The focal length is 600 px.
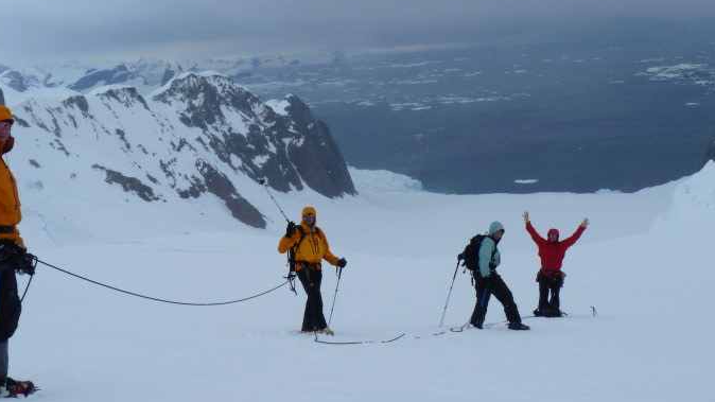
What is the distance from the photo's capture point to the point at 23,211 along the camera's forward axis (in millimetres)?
57015

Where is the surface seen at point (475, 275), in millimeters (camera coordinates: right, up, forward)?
(1841, -1148, 9341)

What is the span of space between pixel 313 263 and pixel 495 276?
281 cm

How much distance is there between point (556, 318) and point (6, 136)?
8.82 metres

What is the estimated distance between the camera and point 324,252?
962cm

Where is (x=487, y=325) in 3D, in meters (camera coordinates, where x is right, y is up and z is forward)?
(2.13, -2.02, 9.86)

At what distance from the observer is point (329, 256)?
971cm

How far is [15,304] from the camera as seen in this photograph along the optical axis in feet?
18.9

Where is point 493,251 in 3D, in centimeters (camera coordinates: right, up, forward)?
(206, -77, 907)

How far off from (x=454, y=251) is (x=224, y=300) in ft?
223

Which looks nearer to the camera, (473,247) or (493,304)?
(473,247)

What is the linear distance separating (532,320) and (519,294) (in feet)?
12.4

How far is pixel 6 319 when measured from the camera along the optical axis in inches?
224

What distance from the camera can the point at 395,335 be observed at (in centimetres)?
933

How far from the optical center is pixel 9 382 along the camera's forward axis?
578cm

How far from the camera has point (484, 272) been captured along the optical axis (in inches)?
357

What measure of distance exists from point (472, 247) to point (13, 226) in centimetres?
616

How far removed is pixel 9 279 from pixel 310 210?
428 centimetres
